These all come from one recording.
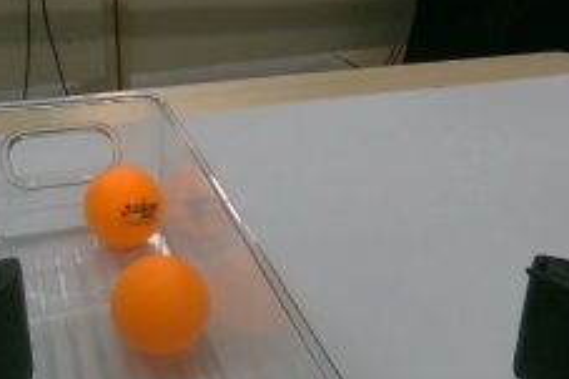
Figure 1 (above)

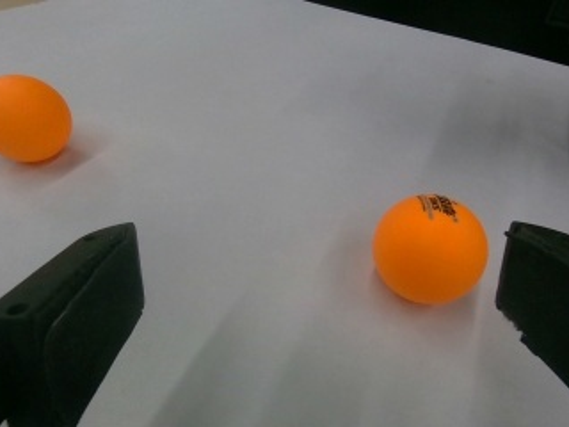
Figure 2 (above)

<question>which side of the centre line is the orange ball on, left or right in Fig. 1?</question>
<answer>Left</answer>
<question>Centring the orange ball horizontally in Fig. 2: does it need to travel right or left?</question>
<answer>Left</answer>
